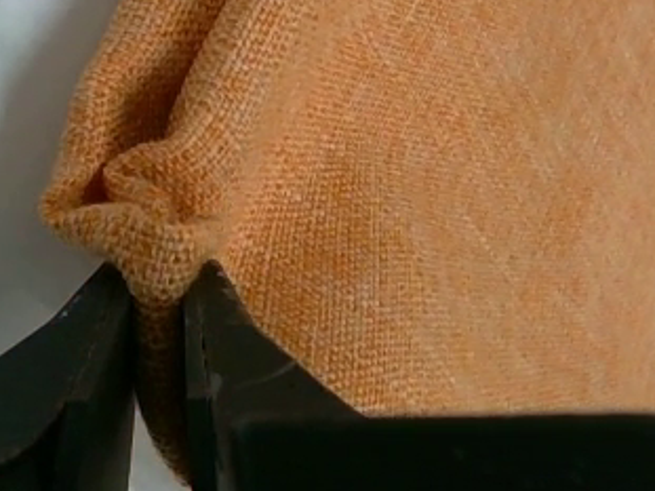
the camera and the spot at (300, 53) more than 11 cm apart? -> yes
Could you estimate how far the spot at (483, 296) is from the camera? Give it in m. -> ~0.240 m
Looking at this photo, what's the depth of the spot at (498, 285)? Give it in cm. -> ~24.7 cm
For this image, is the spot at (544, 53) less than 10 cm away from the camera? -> no
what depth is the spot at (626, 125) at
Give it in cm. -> ~30.3 cm
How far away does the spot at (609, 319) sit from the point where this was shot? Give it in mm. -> ~298 mm
